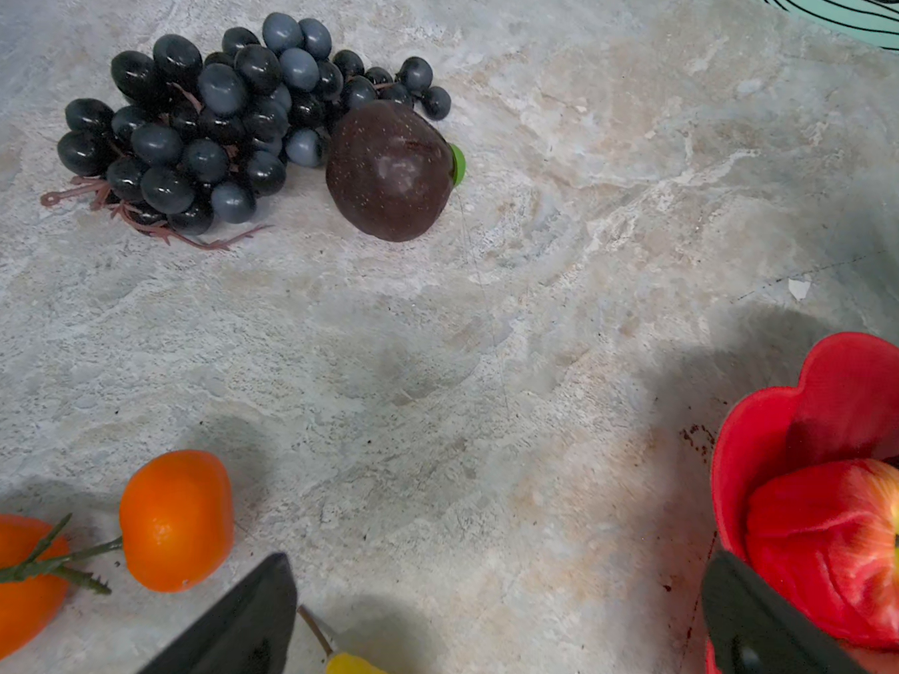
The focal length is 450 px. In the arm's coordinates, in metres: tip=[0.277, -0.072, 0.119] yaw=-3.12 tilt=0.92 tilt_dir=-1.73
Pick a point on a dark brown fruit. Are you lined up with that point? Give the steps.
Dark brown fruit: at (390, 167)
Going straight down, the gripper lands at: (434, 556)
Gap right in the image ≈ -0.034 m
Gap up in the image ≈ 0.147 m
Image right, in the arm's axes = (cos(yaw), sin(yaw)) = (cos(-3.12), sin(-3.12)) = (-1.000, -0.022)
Image up, in the arm's axes = (-sin(yaw), cos(yaw)) = (0.022, -1.000)
Move = gap right × image right + gap up × image up = -0.034 × (-1.000, -0.022) + 0.147 × (0.022, -1.000) = (0.037, -0.146) m
Goal = tip + move = (0.277, -0.072) + (0.037, -0.146) = (0.314, -0.218) m
Distance to move = √(0.037² + (-0.146)²) = 0.151 m
Lined up (within 0.02 m)? 0.151 ≥ 0.02, so no
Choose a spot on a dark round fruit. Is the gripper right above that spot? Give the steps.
Dark round fruit: at (230, 195)
Going straight down, the gripper lands at: (434, 556)
Gap right in the image ≈ -0.104 m
Gap up in the image ≈ 0.139 m
Image right, in the arm's axes = (cos(yaw), sin(yaw)) = (cos(-3.12), sin(-3.12)) = (-1.000, -0.022)
Image up, in the arm's axes = (-sin(yaw), cos(yaw)) = (0.022, -1.000)
Move = gap right × image right + gap up × image up = -0.104 × (-1.000, -0.022) + 0.139 × (0.022, -1.000) = (0.107, -0.137) m
Goal = tip + move = (0.277, -0.072) + (0.107, -0.137) = (0.384, -0.209) m
Distance to move = √(0.107² + (-0.137)²) = 0.174 m
Lined up (within 0.02 m)? 0.174 ≥ 0.02, so no
